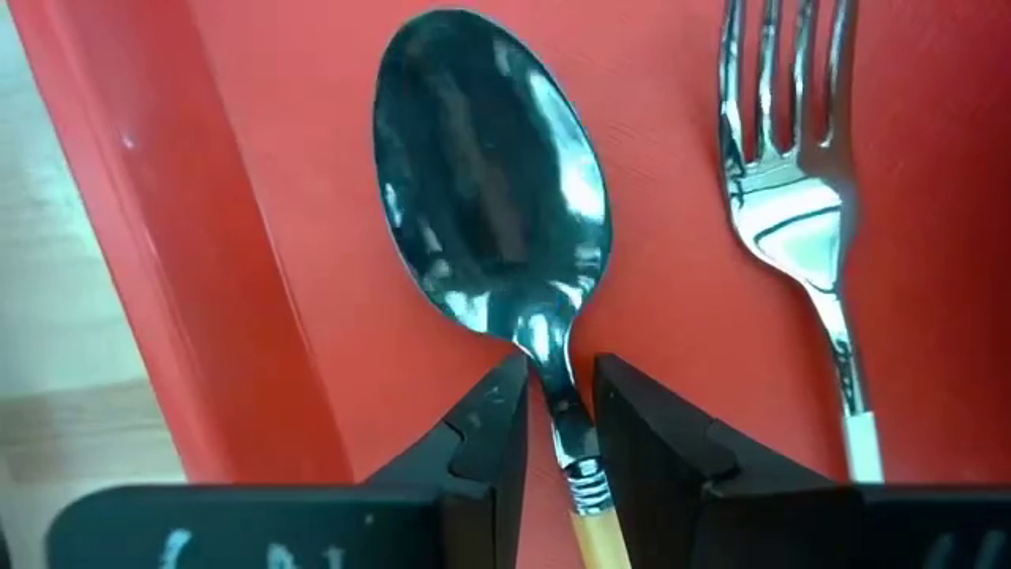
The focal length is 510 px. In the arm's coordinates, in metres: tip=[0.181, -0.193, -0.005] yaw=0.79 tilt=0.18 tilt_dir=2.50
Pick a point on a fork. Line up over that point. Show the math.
Fork: at (792, 198)
Spot straight below the gripper: (556, 378)
Error right in the image ≈ 0.043 m
Error up in the image ≈ 0.038 m
Image right, in the arm's axes = (cos(yaw), sin(yaw)) = (cos(0.79), sin(0.79)) = (0.704, 0.710)
Image up, in the arm's axes = (-sin(yaw), cos(yaw)) = (-0.710, 0.704)
Move = error right × image right + error up × image up = 0.043 × (0.704, 0.710) + 0.038 × (-0.710, 0.704) = (0.003, 0.057) m
Goal = tip + move = (0.181, -0.193) + (0.003, 0.057) = (0.184, -0.136) m
Distance to move = √(0.003² + 0.057²) = 0.057 m
Lined up before the move (within 0.02 m)? 0.057 ≥ 0.02, so no
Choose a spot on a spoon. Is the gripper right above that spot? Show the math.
Spoon: at (493, 192)
Spot straight below the gripper: (556, 378)
Error right in the image ≈ -0.013 m
Error up in the image ≈ 0.040 m
Image right, in the arm's axes = (cos(yaw), sin(yaw)) = (cos(0.79), sin(0.79)) = (0.704, 0.710)
Image up, in the arm's axes = (-sin(yaw), cos(yaw)) = (-0.710, 0.704)
Move = error right × image right + error up × image up = -0.013 × (0.704, 0.710) + 0.040 × (-0.710, 0.704) = (-0.038, 0.019) m
Goal = tip + move = (0.181, -0.193) + (-0.038, 0.019) = (0.143, -0.174) m
Distance to move = √((-0.038)² + 0.019²) = 0.042 m
Lined up (within 0.02 m)? 0.042 ≥ 0.02, so no
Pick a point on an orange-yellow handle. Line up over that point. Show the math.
Orange-yellow handle: at (597, 530)
Spot straight below the gripper: (556, 378)
Error right in the image ≈ 0.008 m
Error up in the image ≈ -0.028 m
Image right, in the arm's axes = (cos(yaw), sin(yaw)) = (cos(0.79), sin(0.79)) = (0.704, 0.710)
Image up, in the arm's axes = (-sin(yaw), cos(yaw)) = (-0.710, 0.704)
Move = error right × image right + error up × image up = 0.008 × (0.704, 0.710) + (-0.028) × (-0.710, 0.704) = (0.026, -0.014) m
Goal = tip + move = (0.181, -0.193) + (0.026, -0.014) = (0.207, -0.207) m
Distance to move = √(0.026² + (-0.014)²) = 0.030 m
Lined up before the move (within 0.02 m)? 0.030 ≥ 0.02, so no
